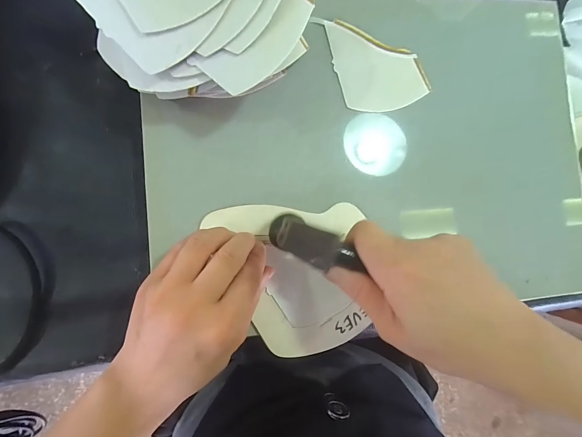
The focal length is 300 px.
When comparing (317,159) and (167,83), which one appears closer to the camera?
(167,83)

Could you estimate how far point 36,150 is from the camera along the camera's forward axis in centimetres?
23.7

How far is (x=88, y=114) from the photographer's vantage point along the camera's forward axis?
24.6 centimetres

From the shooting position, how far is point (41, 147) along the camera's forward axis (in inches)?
9.35

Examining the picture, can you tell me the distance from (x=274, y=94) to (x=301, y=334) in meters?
0.200

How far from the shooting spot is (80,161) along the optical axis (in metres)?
0.246

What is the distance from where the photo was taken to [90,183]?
0.248 m

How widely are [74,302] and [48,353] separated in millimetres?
40

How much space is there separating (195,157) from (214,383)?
0.838ft

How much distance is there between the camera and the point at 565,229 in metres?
0.302

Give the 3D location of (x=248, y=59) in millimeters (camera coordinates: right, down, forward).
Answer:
(-28, -104, 195)

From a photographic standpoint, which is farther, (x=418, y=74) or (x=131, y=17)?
(x=418, y=74)

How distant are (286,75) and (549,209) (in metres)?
0.293

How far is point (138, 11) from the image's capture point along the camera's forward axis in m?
0.182

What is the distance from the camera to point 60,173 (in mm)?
242

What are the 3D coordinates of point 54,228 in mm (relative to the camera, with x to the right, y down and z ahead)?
(-192, 8, 236)

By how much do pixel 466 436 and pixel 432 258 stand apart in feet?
4.346

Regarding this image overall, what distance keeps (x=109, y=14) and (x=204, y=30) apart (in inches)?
2.35

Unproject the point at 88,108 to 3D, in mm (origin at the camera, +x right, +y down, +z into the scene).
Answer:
(-171, -93, 247)

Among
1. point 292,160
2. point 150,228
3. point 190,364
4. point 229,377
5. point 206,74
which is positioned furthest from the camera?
point 229,377

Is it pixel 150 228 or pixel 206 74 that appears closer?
pixel 206 74

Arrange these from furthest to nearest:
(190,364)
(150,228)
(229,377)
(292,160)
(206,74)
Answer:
1. (229,377)
2. (292,160)
3. (150,228)
4. (206,74)
5. (190,364)

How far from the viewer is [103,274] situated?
0.797 feet
